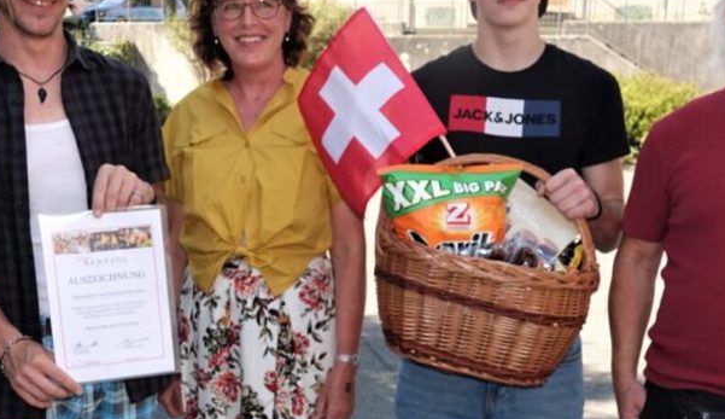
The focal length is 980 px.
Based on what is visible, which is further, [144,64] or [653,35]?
[144,64]

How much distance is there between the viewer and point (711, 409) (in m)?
2.67

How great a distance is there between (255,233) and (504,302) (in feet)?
2.56

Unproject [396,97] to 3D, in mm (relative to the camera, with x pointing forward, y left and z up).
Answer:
(2716, -90, 306)

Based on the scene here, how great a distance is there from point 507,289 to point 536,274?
79 millimetres

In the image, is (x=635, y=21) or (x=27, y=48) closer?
(x=27, y=48)

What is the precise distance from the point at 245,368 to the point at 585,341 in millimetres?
4295

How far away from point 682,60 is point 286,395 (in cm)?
1783

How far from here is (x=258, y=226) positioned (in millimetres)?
2841

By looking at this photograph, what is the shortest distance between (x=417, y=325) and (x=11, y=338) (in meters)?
1.08

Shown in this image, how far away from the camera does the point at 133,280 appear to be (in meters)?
2.62

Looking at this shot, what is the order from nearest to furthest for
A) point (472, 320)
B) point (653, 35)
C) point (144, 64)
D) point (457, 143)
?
point (472, 320)
point (457, 143)
point (653, 35)
point (144, 64)

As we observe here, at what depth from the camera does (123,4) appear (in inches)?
1154

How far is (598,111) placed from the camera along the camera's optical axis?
2937 millimetres

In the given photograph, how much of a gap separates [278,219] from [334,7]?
56.6 feet

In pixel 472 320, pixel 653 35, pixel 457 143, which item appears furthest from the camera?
pixel 653 35

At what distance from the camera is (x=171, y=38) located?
21573mm

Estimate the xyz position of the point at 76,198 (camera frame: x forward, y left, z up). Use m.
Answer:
(2.67, 0.79, 0.03)

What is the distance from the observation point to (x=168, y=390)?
10.00 ft

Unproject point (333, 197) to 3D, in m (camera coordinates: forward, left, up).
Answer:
(2.94, 0.09, 0.04)

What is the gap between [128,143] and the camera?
277 cm

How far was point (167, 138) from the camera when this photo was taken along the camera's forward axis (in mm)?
3046

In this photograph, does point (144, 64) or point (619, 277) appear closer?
point (619, 277)
